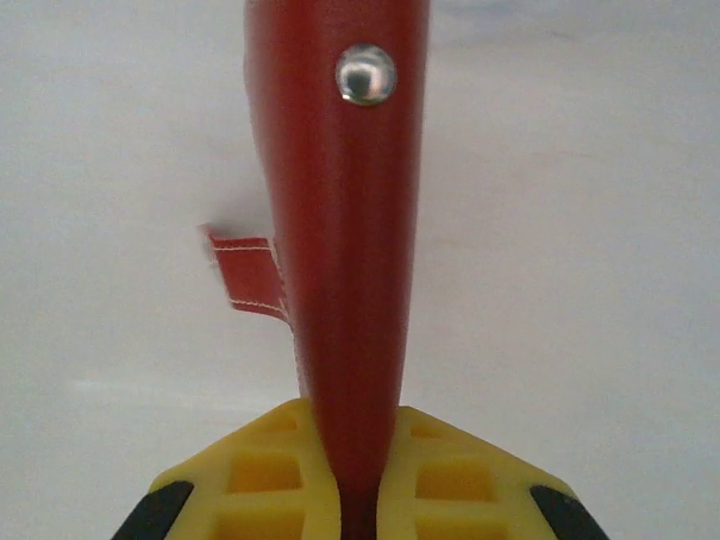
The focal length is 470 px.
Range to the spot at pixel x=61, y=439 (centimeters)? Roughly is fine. approx. 19 cm
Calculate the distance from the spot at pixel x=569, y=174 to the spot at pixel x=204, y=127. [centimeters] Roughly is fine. approx. 14 cm
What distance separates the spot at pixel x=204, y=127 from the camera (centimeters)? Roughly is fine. approx. 17 cm
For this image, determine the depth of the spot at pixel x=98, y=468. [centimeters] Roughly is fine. approx. 19 cm
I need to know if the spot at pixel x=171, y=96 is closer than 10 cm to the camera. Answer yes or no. no
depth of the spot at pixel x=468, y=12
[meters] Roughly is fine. approx. 0.17 m
